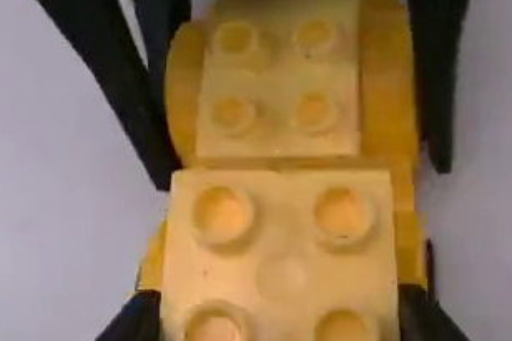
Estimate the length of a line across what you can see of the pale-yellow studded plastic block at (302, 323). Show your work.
Physical size ≈ 2.9 cm
Endpoints: (163, 323), (396, 323)
Size in the image = 396 - 163 = 233 px
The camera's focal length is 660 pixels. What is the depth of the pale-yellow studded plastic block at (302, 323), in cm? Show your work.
Distance = focal length · physical size / size in the image = 660 · 2.9 / 233 = 8.2 cm
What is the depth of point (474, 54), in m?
0.163
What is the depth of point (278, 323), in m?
0.082
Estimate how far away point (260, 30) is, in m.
0.126
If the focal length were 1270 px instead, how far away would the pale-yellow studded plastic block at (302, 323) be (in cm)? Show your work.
Distance = focal length · physical size / size in the image = 1270 · 2.9 / 233 = 15.8 cm
